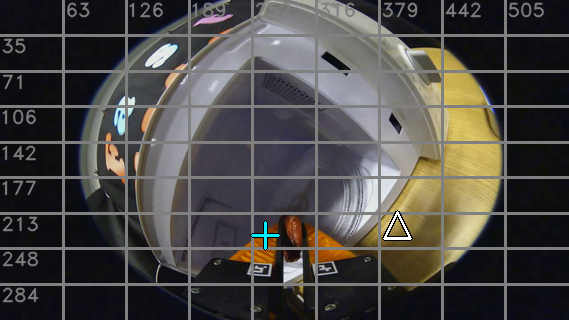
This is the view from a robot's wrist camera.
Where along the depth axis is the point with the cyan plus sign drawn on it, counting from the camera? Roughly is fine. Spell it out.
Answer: one hundred six millimetres
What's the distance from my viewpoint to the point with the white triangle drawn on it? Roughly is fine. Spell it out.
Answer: one hundred thirty-two millimetres
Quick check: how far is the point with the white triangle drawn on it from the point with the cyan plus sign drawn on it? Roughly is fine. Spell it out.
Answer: one hundred sixty-three millimetres
